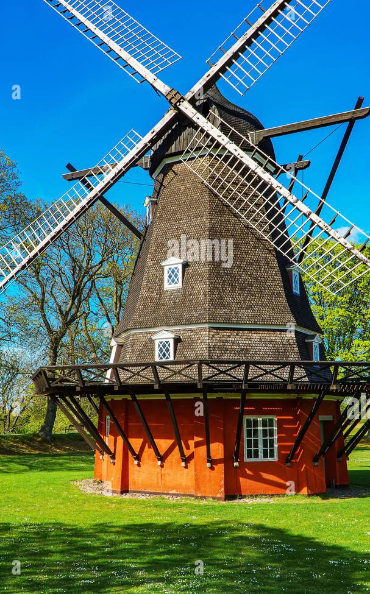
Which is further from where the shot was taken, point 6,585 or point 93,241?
point 93,241

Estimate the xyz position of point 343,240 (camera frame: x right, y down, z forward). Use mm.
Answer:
(4719, -1674, 16885)

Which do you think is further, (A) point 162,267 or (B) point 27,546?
(A) point 162,267

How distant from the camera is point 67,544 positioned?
38.8 ft

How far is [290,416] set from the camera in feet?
59.1

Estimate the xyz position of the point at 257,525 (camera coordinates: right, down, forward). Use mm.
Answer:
(1725, 5415, 13718)

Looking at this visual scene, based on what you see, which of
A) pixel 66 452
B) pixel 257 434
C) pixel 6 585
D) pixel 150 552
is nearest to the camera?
pixel 6 585

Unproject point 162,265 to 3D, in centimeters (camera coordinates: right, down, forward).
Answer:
(-78, -111, 1983)

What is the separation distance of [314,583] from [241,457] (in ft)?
28.1

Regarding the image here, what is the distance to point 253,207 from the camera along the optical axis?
760 inches

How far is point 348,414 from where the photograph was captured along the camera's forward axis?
1768 centimetres

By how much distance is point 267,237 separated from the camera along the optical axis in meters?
19.2

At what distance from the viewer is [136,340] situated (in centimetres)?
1951

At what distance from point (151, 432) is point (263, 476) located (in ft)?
12.3

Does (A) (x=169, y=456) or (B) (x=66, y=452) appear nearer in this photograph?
(A) (x=169, y=456)

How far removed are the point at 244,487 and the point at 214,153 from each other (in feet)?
35.7

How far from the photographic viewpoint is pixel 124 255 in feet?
130

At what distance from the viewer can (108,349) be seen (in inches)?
1593

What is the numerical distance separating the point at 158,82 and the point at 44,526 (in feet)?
49.4

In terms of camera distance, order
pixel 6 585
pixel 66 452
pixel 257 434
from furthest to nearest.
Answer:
pixel 66 452, pixel 257 434, pixel 6 585

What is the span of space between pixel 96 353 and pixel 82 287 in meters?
4.46

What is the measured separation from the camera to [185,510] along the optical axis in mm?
15651

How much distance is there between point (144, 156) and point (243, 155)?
4788 millimetres
